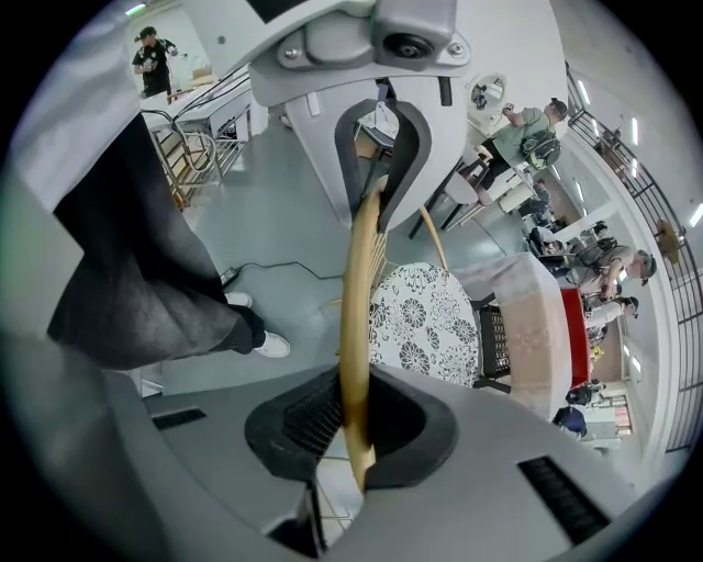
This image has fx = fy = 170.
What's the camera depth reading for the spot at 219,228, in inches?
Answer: The range from the camera to the spot at 219,228 is 30.5 inches.
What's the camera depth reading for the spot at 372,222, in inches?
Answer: The range from the camera to the spot at 372,222 is 4.5 inches.
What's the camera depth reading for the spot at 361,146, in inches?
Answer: The range from the camera to the spot at 361,146 is 49.9 inches.
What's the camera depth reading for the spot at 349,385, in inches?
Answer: The range from the camera to the spot at 349,385 is 3.5 inches.
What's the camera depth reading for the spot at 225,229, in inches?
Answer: The range from the camera to the spot at 225,229 is 30.9 inches.
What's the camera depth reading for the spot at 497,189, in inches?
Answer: The range from the camera to the spot at 497,189 is 80.4 inches.
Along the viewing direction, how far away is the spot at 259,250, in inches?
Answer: From the look of it, the spot at 259,250 is 31.8 inches from the camera.
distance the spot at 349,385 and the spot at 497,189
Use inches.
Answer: Taking depth into account, the spot at 349,385 and the spot at 497,189 are 135.9 inches apart.
